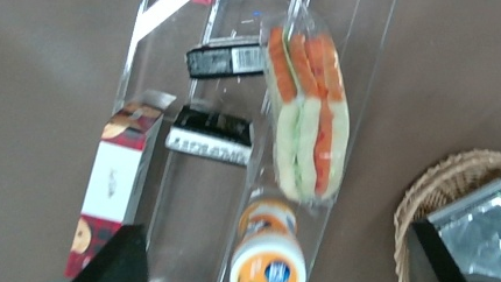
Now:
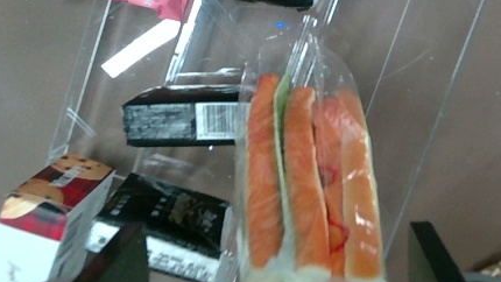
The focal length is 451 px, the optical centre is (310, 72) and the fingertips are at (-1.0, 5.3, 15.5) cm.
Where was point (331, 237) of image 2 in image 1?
[320, 90]
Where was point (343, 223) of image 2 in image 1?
[325, 87]
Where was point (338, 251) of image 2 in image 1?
[324, 92]
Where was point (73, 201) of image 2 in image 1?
[146, 127]
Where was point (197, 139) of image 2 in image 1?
[233, 72]
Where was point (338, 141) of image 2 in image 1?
[320, 57]
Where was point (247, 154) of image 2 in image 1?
[271, 65]
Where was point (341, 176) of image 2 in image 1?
[323, 70]
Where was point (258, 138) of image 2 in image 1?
[276, 57]
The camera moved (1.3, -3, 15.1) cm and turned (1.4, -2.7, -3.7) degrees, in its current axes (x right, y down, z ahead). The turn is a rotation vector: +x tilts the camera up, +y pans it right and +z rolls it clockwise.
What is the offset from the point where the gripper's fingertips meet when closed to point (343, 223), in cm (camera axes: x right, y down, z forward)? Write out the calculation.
Match in image 1: (325, 87)
Lens distortion: small
With the camera's turn undone = (325, 87) rotated by (-1.4, 2.7, 3.7) degrees = (345, 100)
Parallax in y = 100 - 223 = -123 px
Pixels from centre = 100 - 72 = 28 px
Depth = (focal length * move down - pixels from centre * move ahead) / parallax = (451 * (-3) - 28 * 15.1) / (-123) = (-1353 - 422.8) / (-123) = -1775.8 / (-123) = 14.4 cm
Right of the camera = (x - centre x) * depth / focal length = (343 - 310) * 14.4 / 451 = 1.1 cm
Down from the camera = (y - centre y) * depth / focal length = (223 - 72) * 14.4 / 451 = 4.8 cm
From the fingertips = (right, down, depth) - fingertips = (1.1, 4.8, 14.4) - (-1.0, 5.3, 15.5) = (2.1, -0.5, -1.1) cm
Would the fingertips close on that exact spot? maybe
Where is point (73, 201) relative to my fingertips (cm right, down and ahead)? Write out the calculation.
Match in image 1: (146, 127)
Lens distortion: small
With the camera's turn undone = (146, 127) rotated by (-1.4, 2.7, 3.7) degrees = (166, 127)
Parallax in x = 166 - 73 = 93 px
Pixels from centre = 166 - 310 = -144 px
Depth = (focal length * move right - pixels from centre * move ahead) / parallax = (451 * 1.3 - (-144) * 15.1) / 93 = (586.3 - (-2174.4)) / 93 = 2760.7 / 93 = 29.7 cm
Right of the camera ~ -15.8 cm
Down from the camera ~ 8.5 cm
From the fingertips = (right, down, depth) - fingertips = (-15.8, 8.5, 29.7) - (-1.0, 5.3, 15.5) = (-14.8, 3.2, 14.2) cm
Would the fingertips close on that exact spot? no
